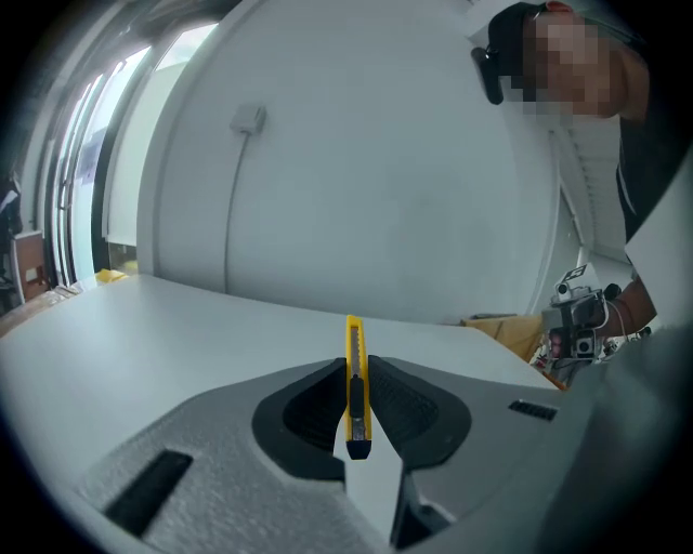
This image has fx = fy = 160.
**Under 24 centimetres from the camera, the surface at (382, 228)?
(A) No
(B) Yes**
(A) No

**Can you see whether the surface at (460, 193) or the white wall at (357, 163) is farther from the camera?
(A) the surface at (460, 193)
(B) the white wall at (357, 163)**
(A) the surface at (460, 193)

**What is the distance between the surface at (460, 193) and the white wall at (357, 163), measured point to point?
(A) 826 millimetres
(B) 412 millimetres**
(B) 412 millimetres

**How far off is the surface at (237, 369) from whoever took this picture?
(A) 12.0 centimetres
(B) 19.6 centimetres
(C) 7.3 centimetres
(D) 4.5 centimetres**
(B) 19.6 centimetres

